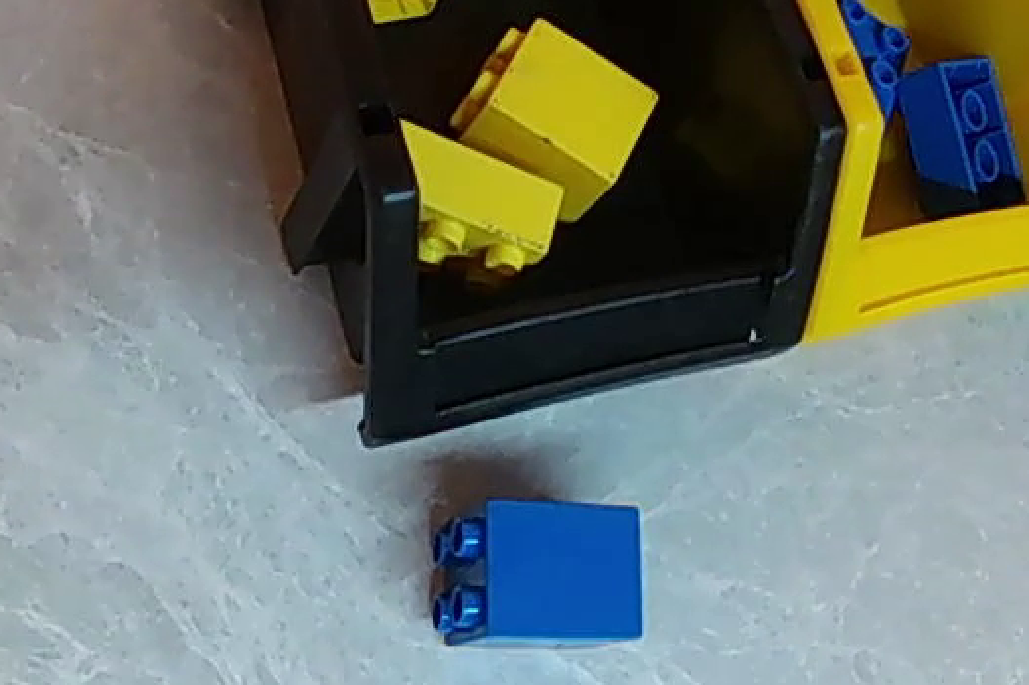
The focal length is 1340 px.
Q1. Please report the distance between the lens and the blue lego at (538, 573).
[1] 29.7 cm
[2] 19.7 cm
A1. [1] 29.7 cm

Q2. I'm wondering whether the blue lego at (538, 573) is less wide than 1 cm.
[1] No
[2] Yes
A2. [1] No

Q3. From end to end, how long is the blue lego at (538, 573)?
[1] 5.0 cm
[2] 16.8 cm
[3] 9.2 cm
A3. [1] 5.0 cm

